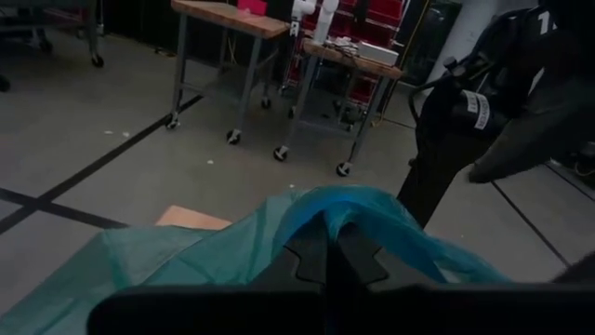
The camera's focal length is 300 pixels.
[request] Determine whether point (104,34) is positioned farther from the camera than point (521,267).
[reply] Yes.
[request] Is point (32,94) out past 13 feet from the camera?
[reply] No.
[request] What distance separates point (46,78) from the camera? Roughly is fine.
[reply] About 9 feet from the camera.
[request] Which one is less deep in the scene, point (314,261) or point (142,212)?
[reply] Point (314,261), it seems.
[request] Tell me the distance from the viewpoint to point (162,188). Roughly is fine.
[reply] 6 feet, roughly.
